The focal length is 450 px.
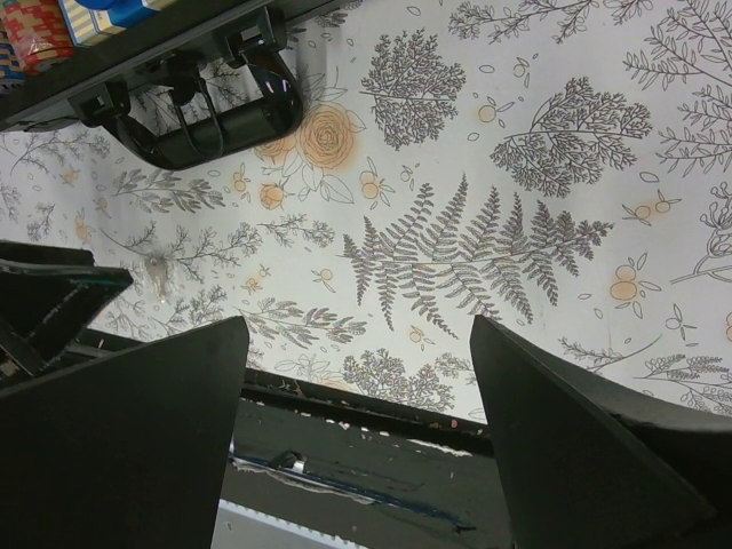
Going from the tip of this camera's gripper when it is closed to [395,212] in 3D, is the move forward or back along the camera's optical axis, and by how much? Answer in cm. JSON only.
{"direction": "forward", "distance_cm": 12.9}

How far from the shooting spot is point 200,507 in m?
0.10

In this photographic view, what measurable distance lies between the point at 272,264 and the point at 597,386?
26.3 cm

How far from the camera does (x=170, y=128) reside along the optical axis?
321mm

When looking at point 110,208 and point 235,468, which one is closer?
point 110,208

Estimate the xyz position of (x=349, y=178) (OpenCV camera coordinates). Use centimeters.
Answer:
(-0.9, -6.1, 28.3)

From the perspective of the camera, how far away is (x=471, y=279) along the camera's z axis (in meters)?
0.27

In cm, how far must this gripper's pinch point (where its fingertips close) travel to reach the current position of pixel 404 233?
14.0

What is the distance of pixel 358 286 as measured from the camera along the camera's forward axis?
30.3cm

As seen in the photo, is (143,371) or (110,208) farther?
(110,208)

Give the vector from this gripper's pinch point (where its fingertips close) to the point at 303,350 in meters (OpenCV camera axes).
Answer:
(-0.043, 0.038, 0.186)

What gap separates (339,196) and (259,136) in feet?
0.20

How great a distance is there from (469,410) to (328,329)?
4.36 inches

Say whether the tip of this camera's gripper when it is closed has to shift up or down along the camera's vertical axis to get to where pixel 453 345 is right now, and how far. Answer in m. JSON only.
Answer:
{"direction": "down", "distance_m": 0.028}

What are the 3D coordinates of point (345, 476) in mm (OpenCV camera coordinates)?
(-14, 158, 353)

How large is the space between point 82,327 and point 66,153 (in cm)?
16.3

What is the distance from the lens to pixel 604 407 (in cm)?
7.4

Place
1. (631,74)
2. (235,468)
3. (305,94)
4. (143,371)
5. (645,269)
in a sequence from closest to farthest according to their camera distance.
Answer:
(143,371)
(631,74)
(645,269)
(305,94)
(235,468)

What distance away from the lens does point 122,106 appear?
0.916ft

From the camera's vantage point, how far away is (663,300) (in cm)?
23.7

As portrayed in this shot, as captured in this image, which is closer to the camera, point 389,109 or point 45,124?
point 389,109

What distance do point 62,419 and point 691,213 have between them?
0.872 feet

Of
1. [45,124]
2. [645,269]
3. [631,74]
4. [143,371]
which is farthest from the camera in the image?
[45,124]

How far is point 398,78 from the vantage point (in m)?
0.25

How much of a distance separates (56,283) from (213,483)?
22.5 centimetres

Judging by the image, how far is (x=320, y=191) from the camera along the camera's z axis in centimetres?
29.3

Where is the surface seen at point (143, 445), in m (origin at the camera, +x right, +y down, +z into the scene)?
(-0.039, 0.030, 0.079)
